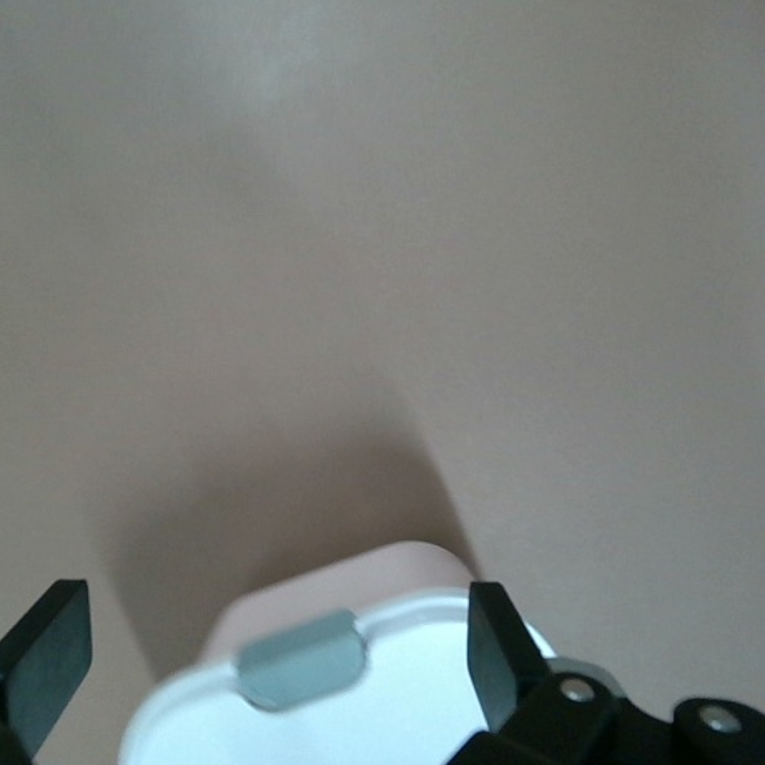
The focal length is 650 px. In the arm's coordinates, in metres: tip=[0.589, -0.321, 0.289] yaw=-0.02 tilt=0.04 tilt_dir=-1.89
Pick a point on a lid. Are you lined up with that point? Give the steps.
Lid: at (345, 689)
Going straight down, the gripper lands at: (309, 412)
Error right in the image ~ 0.019 m
Error up in the image ~ -0.114 m
Image right, in the arm's axes = (cos(yaw), sin(yaw)) = (cos(-0.02), sin(-0.02)) = (1.000, -0.020)
Image up, in the arm's axes = (-sin(yaw), cos(yaw)) = (0.020, 1.000)
Move = error right * image right + error up * image up = 0.019 * (1.000, -0.020) + (-0.114) * (0.020, 1.000) = (0.017, -0.114) m
Target = tip + move = (0.589, -0.321) + (0.017, -0.114) = (0.606, -0.435) m
Distance to move = sqrt(0.017**2 + (-0.114)**2) = 0.115 m
Lined up (within 0.02 m)? 0.115 >= 0.02, so no
